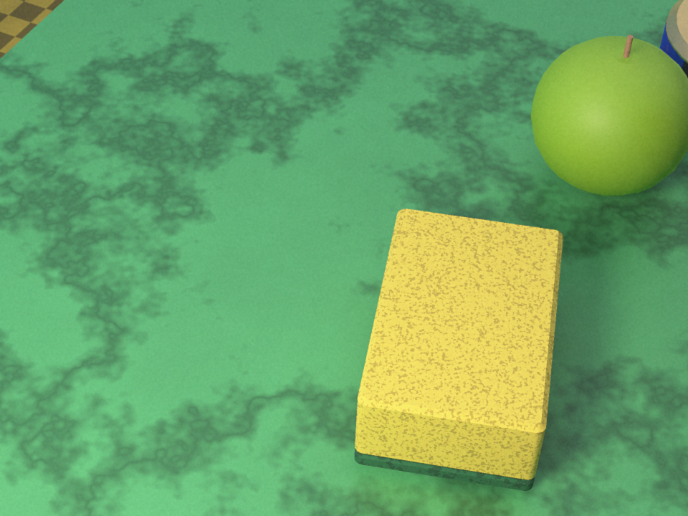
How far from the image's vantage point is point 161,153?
24.63 inches

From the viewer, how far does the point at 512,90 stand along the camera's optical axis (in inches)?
26.19

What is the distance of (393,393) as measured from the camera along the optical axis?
0.483m

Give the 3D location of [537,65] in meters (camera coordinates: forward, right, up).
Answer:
(0.680, 0.096, 0.096)

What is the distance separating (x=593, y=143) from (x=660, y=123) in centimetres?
2.9

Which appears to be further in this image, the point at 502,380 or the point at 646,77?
the point at 646,77

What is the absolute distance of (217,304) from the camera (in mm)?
561

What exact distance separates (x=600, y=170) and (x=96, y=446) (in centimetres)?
23.8

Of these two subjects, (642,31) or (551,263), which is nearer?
(551,263)

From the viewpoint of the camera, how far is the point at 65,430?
1.687 feet

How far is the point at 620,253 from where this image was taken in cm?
58.9

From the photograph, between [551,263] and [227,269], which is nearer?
[551,263]

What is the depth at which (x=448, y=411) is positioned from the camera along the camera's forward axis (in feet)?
1.569

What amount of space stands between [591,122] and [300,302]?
0.468 feet

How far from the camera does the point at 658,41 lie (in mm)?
697

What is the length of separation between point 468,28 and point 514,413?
281 mm

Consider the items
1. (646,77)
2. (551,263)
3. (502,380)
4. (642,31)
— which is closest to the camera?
(502,380)

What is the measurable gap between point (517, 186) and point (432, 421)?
0.170 meters

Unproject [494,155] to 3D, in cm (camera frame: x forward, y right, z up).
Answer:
(63.1, 6.9, 4.7)

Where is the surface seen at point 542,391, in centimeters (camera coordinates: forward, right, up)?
(48.6, 7.0, -4.7)

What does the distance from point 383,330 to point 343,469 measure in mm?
53

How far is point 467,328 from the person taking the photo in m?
0.505

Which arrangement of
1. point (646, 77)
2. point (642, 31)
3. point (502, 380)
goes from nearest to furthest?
point (502, 380) < point (646, 77) < point (642, 31)
